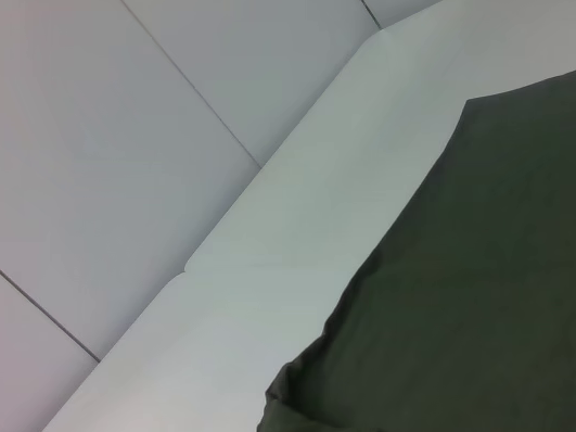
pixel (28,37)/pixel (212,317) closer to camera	pixel (212,317)
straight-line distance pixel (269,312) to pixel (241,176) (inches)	16.6
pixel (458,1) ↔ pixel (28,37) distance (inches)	24.7
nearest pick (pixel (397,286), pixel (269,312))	pixel (397,286)
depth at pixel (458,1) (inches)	40.1
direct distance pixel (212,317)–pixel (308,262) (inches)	5.3
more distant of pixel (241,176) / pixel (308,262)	pixel (241,176)
